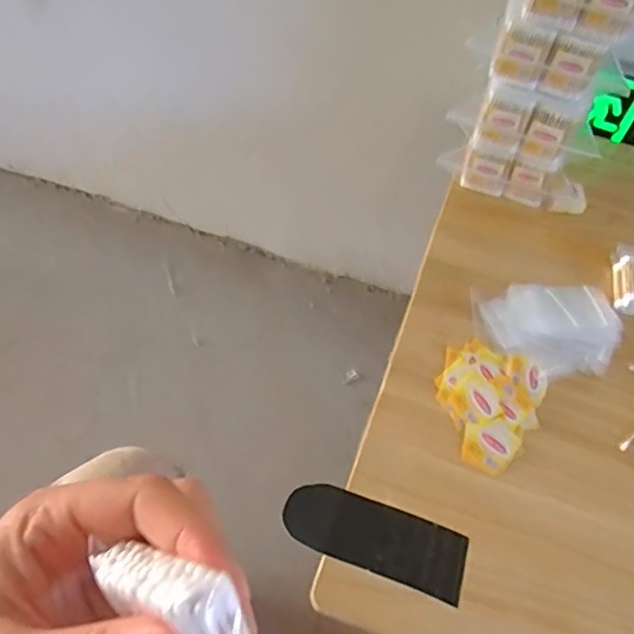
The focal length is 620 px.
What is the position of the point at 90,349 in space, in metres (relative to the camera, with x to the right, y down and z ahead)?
(-0.467, 0.066, 1.276)

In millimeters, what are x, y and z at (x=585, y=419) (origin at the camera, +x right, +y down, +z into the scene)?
(283, 108, 652)

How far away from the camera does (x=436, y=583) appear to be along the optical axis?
1.794 ft

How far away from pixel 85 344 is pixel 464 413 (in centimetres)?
89.6

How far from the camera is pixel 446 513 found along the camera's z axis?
0.581m

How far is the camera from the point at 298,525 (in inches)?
22.14

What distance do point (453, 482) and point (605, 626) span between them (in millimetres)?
171

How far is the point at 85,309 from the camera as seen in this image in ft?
4.261

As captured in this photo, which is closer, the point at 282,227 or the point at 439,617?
the point at 439,617

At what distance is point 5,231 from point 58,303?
9.20 inches

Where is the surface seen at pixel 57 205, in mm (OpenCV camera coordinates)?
(-597, -257, 1422)

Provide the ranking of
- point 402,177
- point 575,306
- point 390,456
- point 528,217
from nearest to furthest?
point 390,456
point 575,306
point 528,217
point 402,177

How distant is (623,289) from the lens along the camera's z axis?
29.16 inches

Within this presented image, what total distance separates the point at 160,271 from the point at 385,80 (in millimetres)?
613

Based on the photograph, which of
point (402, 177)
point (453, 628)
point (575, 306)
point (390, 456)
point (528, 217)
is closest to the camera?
point (453, 628)

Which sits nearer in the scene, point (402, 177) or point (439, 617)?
point (439, 617)

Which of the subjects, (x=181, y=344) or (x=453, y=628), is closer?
(x=453, y=628)

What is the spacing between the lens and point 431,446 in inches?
24.48

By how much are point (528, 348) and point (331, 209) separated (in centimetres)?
75.0

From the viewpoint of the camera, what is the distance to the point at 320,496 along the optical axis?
0.581 meters

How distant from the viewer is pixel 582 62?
2.234ft

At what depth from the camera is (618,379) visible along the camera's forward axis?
68.0cm

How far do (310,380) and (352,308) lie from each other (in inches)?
7.35
